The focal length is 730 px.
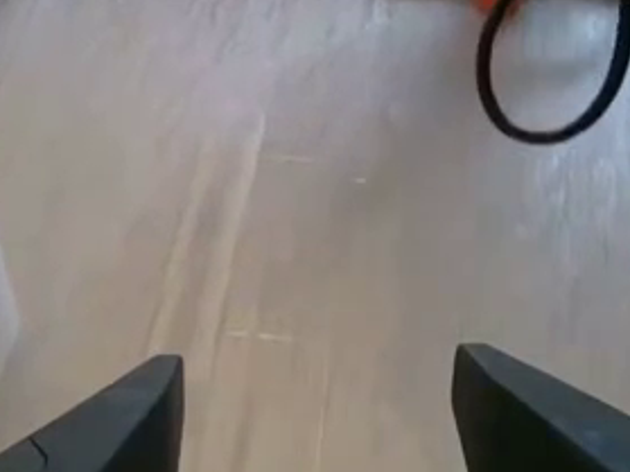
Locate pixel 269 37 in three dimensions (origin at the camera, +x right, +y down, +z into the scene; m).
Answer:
(-0.031, -0.128, 0.473)

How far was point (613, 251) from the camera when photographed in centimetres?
36.5

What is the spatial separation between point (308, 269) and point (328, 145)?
87 mm

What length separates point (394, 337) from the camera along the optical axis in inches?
12.98

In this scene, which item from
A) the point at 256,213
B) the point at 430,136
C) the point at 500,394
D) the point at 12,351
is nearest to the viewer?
the point at 500,394

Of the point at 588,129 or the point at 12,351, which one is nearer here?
the point at 12,351

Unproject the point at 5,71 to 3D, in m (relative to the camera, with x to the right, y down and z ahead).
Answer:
(-0.198, -0.106, 0.450)

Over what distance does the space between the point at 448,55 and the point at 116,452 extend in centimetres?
42.7

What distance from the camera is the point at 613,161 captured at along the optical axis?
1.327 feet

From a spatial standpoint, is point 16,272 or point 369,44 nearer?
point 16,272

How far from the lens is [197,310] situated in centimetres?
33.6

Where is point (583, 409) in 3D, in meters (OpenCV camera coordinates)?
(0.029, 0.019, 0.084)

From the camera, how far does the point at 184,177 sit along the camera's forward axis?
39.1cm

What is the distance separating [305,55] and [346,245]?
15.4cm

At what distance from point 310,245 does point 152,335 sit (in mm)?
90

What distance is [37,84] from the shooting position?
1.449 feet

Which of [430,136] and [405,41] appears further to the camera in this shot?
[405,41]

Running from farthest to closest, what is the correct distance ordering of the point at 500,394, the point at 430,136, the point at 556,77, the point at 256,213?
1. the point at 556,77
2. the point at 430,136
3. the point at 256,213
4. the point at 500,394

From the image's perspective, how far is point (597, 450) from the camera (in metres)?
0.074

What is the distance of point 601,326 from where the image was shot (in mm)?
336

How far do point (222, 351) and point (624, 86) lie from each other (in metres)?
0.283

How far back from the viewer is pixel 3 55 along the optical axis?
18.11 inches

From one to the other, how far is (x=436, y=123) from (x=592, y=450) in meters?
0.360
